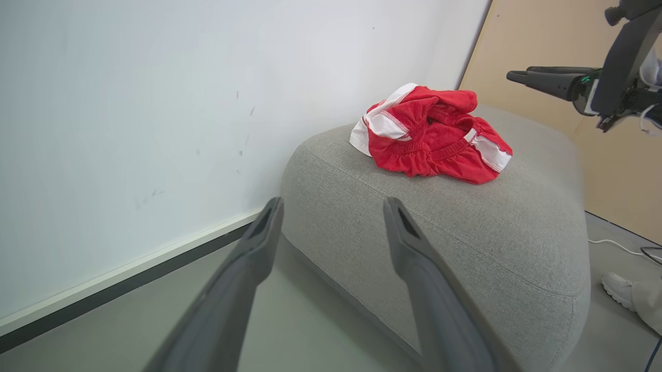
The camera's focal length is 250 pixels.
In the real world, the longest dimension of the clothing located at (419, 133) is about 0.253 meters.
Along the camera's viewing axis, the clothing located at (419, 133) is 0.412 meters out.
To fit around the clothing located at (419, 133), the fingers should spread 0.135 meters.
